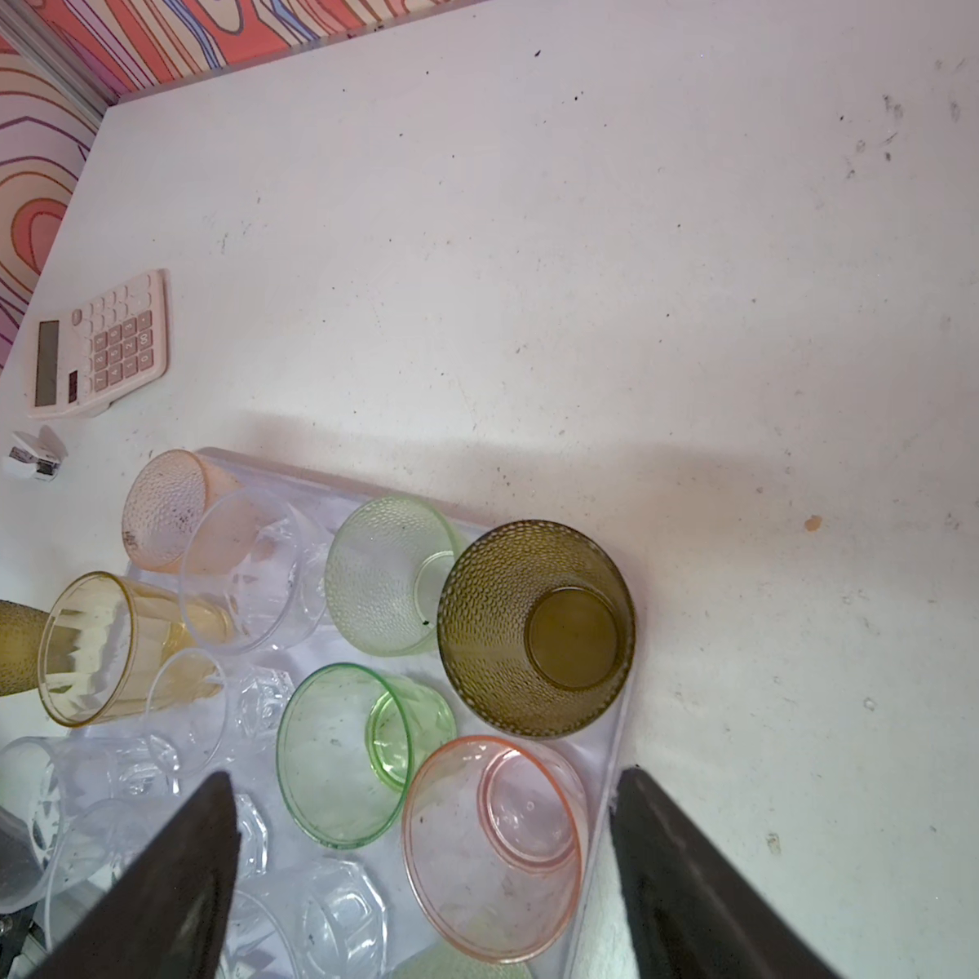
Prompt: find the forward offset of the tray at <320, 494> from the fingertips along the gripper's pointing direction
Response: about 11.3 in

Prompt: How far is the tray at <320, 494> laterally from where the fingertips are?
Response: 2.6 in to the left

